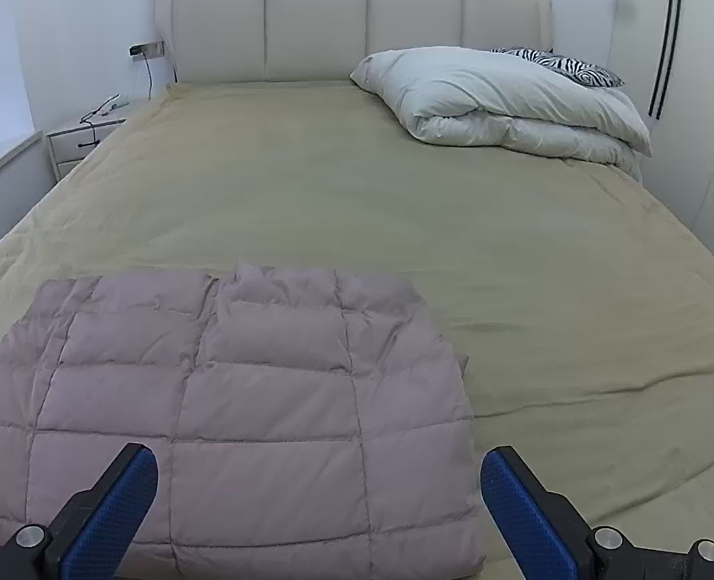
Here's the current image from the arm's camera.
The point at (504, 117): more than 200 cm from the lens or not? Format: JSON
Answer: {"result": false}
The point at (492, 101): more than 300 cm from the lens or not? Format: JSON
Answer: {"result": false}
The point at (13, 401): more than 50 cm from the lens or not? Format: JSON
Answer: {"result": false}
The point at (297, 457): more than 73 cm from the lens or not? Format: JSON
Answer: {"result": false}
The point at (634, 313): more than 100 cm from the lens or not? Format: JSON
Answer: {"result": false}
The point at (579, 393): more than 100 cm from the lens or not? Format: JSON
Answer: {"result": false}
